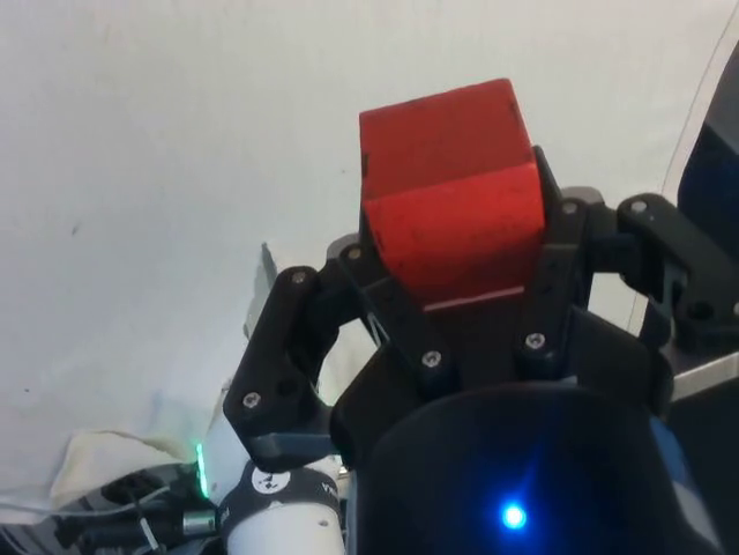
How far is the point at (676,187) from me, looking through this camera? Reply in plain English.
Close to 697 mm.
I want to know how far the point at (580,45) is from the camera. Reply in plain English.
It's about 568 mm away.
depth from camera for the point at (352,369)
Reply in plain English.
The point at (352,369) sits about 785 mm away.
What is the distance between the camera and the point at (51,289)? Reply in plain English.
Close to 620 mm.
